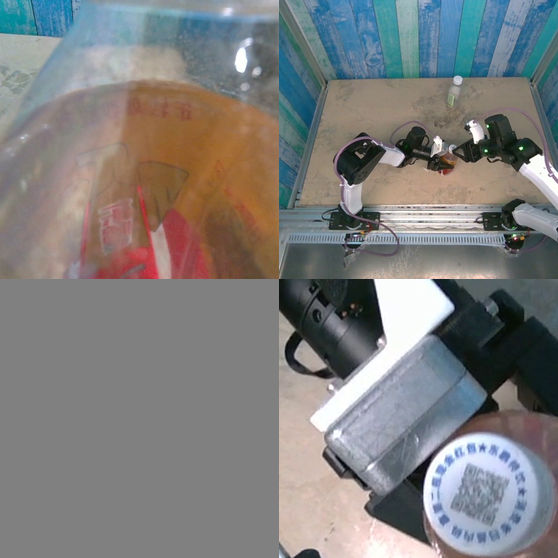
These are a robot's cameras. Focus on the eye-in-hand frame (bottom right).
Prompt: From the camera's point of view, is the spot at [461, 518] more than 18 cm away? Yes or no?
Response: No.

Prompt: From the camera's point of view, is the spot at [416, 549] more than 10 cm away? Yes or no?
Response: Yes.

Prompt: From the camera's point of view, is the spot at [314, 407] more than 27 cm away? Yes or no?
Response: Yes.

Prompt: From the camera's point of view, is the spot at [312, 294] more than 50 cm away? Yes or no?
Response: No.

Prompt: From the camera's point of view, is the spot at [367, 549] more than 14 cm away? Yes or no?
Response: Yes.

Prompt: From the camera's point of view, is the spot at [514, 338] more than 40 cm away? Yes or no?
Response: No.

